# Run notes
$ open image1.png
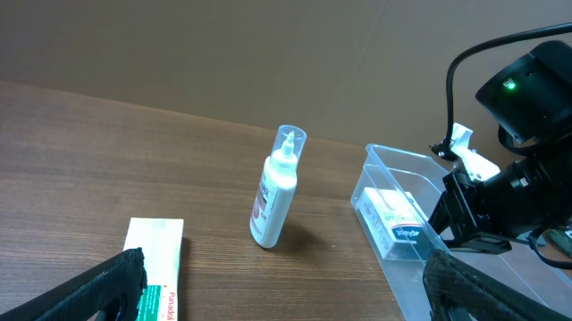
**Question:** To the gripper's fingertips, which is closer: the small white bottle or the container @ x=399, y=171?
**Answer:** small white bottle

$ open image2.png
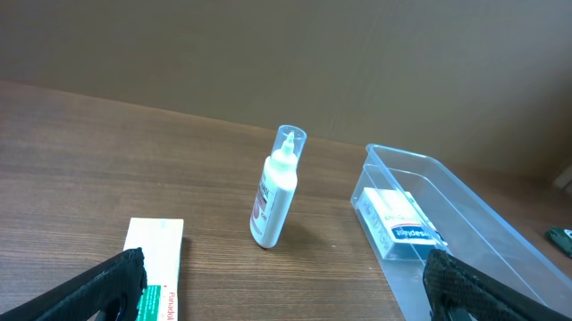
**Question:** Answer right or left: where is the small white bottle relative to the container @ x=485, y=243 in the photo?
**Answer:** left

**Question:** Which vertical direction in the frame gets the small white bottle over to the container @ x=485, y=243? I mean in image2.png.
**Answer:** down

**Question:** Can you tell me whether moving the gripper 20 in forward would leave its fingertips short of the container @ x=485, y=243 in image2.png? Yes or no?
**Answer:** no

